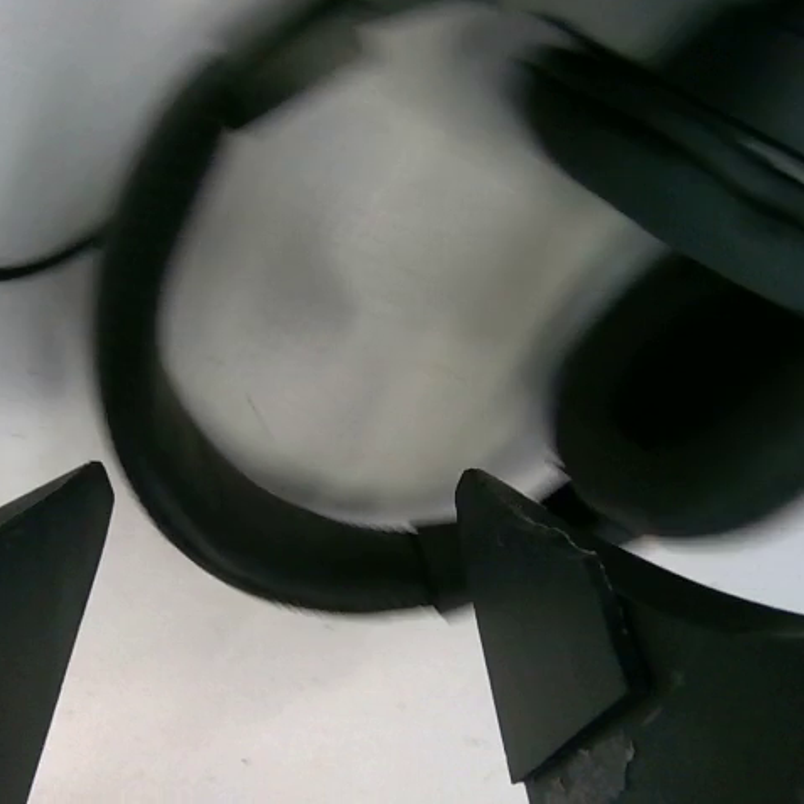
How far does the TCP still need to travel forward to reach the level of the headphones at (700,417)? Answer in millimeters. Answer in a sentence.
Counting only the direction the gripper points, the headphones at (700,417) is ahead of the jaw tips by 12 millimeters.

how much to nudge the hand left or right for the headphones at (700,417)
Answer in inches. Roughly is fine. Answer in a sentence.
Lining my fingers up with the headphones at (700,417) takes a sideways move of 4 inches right.

